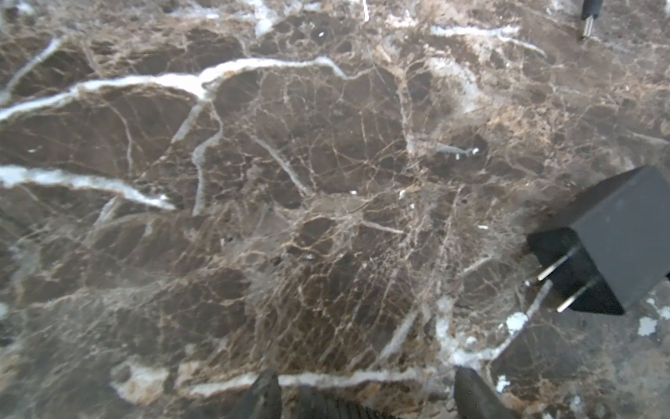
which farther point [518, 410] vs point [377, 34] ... point [377, 34]
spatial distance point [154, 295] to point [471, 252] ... 12.0 cm
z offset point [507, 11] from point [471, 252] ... 2.6 cm
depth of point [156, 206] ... 11.9 cm
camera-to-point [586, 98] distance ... 14.1 cm
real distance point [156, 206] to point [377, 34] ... 11.4 cm
